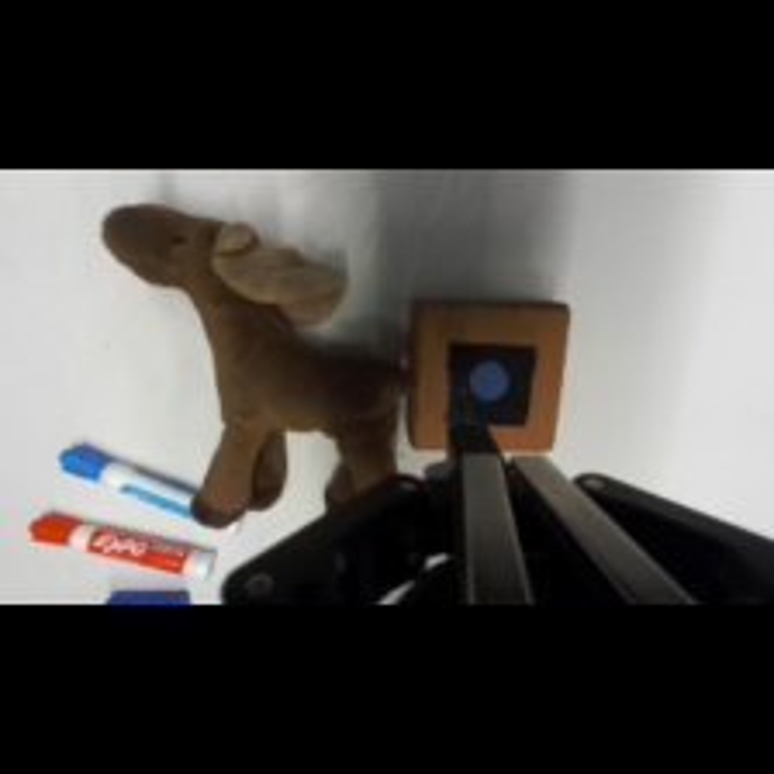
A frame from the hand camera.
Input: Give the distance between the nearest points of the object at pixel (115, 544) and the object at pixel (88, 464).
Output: Approx. 1.4 inches.
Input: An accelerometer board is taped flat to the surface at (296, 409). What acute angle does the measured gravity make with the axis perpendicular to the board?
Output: Approx. 9°.
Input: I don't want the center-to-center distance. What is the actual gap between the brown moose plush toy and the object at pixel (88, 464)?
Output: Approx. 2.7 inches.
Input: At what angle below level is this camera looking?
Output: Approx. 77°.
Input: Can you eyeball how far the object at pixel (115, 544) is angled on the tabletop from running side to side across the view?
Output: Approx. 17°.
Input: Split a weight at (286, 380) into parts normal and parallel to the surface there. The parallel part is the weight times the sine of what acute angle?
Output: Approx. 15°.
